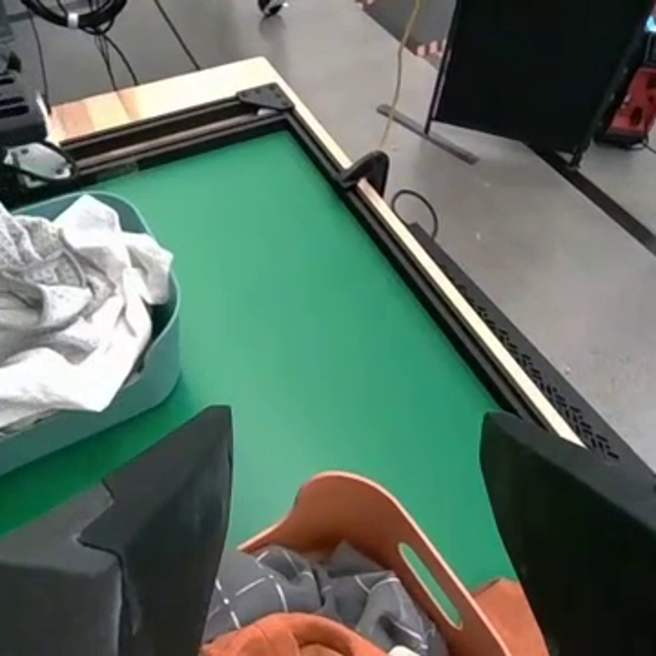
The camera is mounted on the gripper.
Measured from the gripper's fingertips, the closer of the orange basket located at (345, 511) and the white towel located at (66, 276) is the orange basket.
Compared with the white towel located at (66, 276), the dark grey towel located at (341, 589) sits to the right in the photo.
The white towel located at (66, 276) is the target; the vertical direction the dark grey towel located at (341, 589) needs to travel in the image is up.
